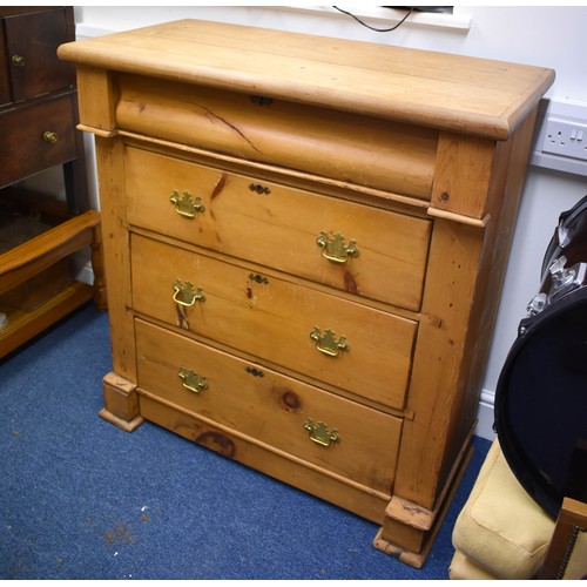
sensor-to-spot at pixel column 2, row 146 distance: 3.19 m
the bottom drawer at column 270, row 409 → the top drawer at column 283, row 134 length: 0.75 m
the bottom drawer at column 270, row 409 range from camera: 2.92 m
the top drawer at column 283, row 134 observed depth: 2.56 m
direct distance the spot at pixel column 2, row 146–the spot at pixel column 152, row 236: 0.61 m
depth to the spot at pixel column 152, row 236: 2.90 m
the spot at pixel column 400, row 140 distance from viewpoint: 2.45 m
